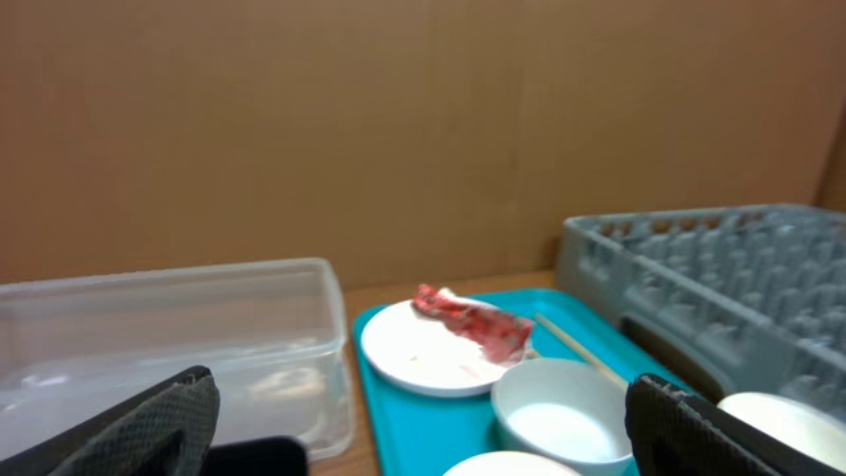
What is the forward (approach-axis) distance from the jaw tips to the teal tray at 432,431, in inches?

~7.7 inches

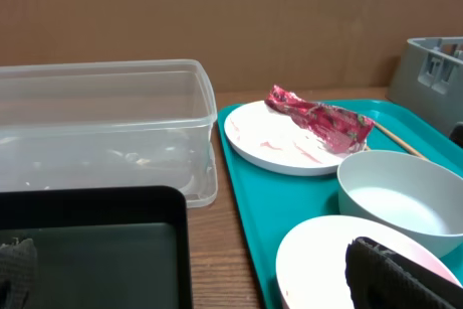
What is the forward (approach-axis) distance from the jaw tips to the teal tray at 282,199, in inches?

~8.6 inches

